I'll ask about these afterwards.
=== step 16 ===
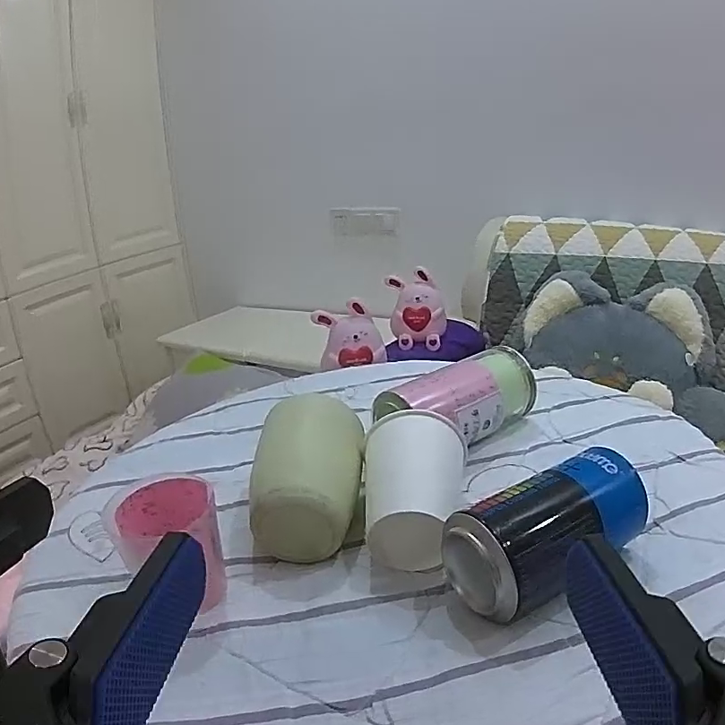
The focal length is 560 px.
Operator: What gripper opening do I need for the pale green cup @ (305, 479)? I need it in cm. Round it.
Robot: 7 cm
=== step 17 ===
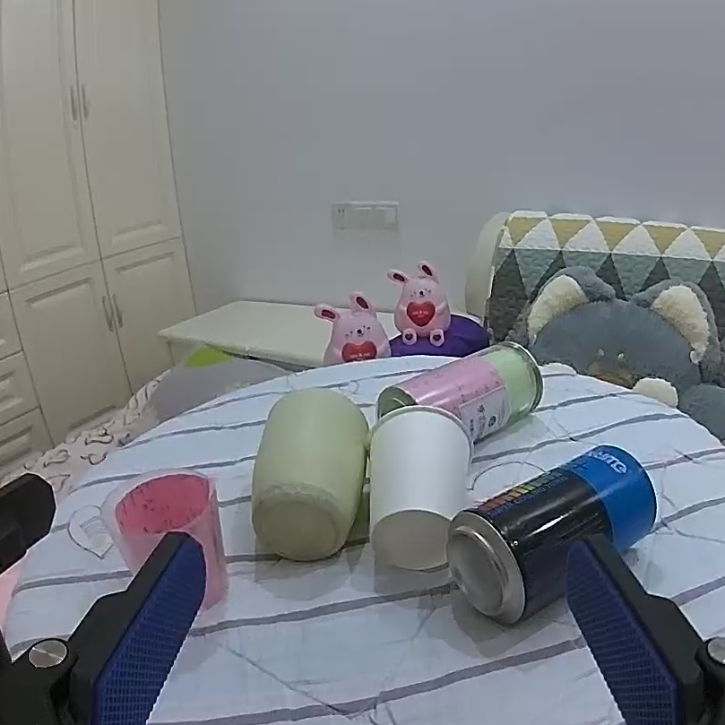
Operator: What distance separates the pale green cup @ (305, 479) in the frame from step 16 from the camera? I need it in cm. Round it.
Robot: 33 cm
